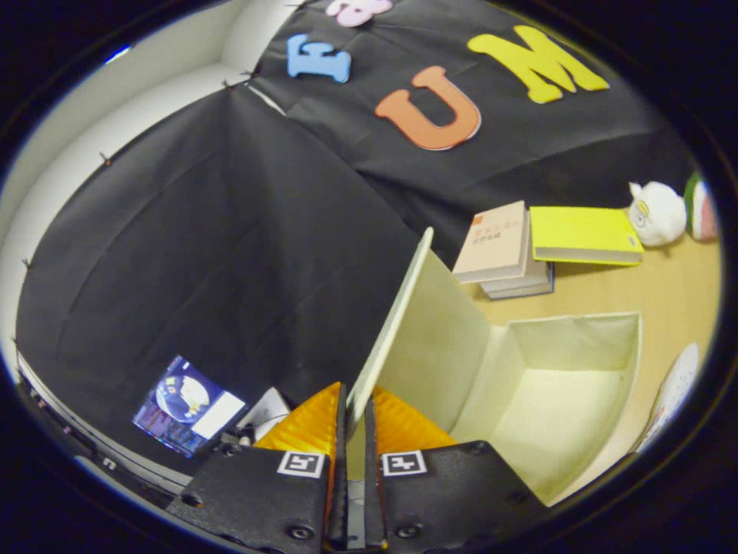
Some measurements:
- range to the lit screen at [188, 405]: 48.4 centimeters
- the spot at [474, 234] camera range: 62.3 centimeters
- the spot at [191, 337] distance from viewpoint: 64.3 centimeters
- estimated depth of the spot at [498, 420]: 28.3 centimeters
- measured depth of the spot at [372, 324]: 90.5 centimeters
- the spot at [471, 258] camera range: 55.3 centimeters
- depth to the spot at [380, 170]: 87.1 centimeters
